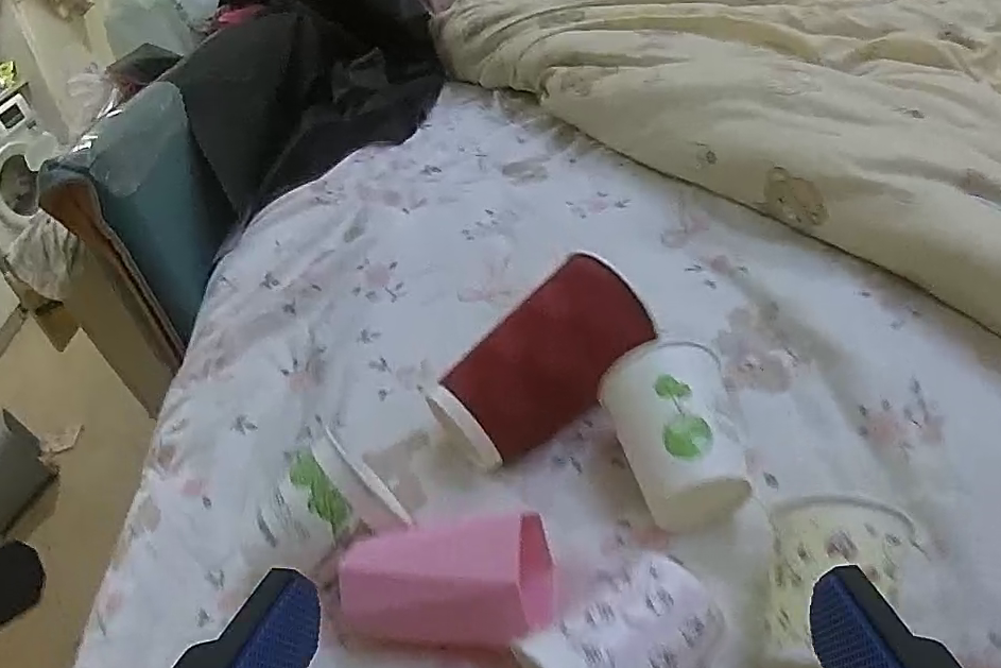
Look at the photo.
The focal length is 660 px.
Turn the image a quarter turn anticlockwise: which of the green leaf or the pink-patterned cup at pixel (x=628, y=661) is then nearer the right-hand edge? the pink-patterned cup
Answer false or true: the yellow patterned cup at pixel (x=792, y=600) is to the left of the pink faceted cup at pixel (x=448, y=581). false
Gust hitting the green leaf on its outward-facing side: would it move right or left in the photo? left
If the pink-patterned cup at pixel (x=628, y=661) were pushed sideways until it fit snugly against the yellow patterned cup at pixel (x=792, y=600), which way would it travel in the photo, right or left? right
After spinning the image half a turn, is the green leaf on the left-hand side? yes
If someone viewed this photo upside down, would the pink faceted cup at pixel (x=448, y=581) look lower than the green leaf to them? no
